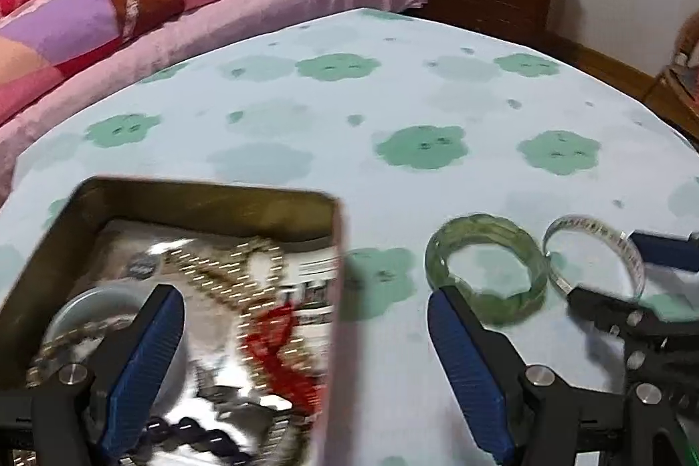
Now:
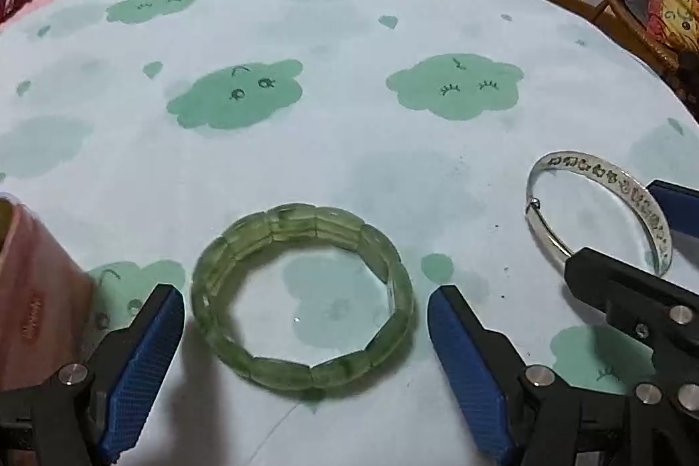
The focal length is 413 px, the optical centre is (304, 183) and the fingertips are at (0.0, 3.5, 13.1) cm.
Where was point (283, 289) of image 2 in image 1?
[473, 263]
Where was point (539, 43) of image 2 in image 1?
[611, 123]
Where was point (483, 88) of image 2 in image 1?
[576, 155]
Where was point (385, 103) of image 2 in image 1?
[519, 161]
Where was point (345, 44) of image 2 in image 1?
[487, 117]
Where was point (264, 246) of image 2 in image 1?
[460, 239]
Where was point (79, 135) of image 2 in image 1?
[304, 159]
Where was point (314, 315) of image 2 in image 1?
[493, 279]
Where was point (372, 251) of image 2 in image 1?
[523, 244]
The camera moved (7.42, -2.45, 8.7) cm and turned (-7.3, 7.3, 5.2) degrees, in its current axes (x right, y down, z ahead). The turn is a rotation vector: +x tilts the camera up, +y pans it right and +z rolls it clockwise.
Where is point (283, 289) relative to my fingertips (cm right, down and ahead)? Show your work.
Match in image 1: (473, 263)
Lens distortion: too large to triangulate
Depth ~ 13.1 cm
Right of the camera = (x - centre x) * depth / focal length = (283 - 304) * 13.1 / 413 = -0.7 cm
Down from the camera = (y - centre y) * depth / focal length = (289 - 183) * 13.1 / 413 = 3.4 cm
Offset = (right, down, depth) - fingertips = (-0.7, 3.4, 13.1) - (0.0, 3.5, 13.1) = (-0.7, -0.1, 0.0) cm
Between the fingers? yes
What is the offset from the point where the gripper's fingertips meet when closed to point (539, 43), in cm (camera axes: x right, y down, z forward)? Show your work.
Match in image 1: (611, 123)
Lens distortion: too large to triangulate
Depth ~ 20.2 cm
Right of the camera ~ 13.7 cm
Down from the camera ~ -8.2 cm
Offset = (right, down, depth) - fingertips = (13.7, -8.2, 20.2) - (0.0, 3.5, 13.1) = (13.7, -11.7, 7.1) cm
Between the fingers? no
